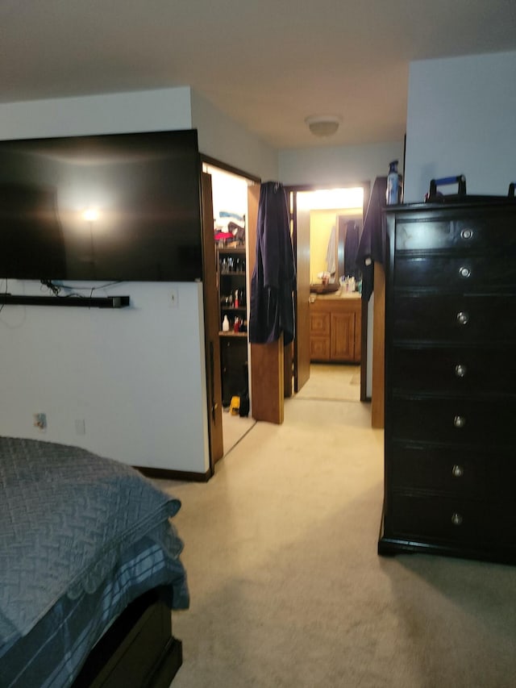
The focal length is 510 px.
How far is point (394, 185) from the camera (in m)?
2.584
